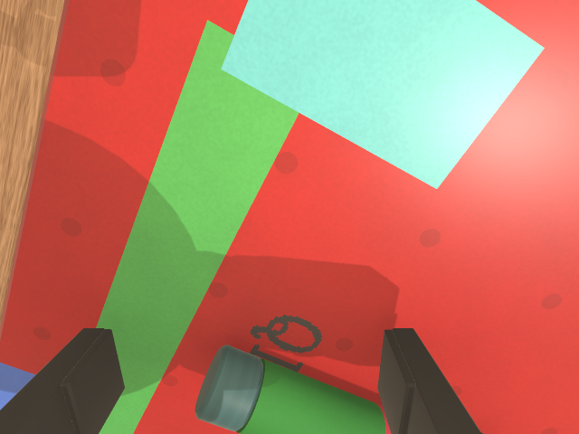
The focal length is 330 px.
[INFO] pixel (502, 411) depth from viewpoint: 9.4 cm.
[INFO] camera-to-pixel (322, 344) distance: 8.6 cm.
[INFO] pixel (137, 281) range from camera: 7.9 cm.
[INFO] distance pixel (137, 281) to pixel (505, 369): 9.9 cm.
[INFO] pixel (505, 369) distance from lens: 8.8 cm.
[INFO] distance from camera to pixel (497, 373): 8.8 cm.
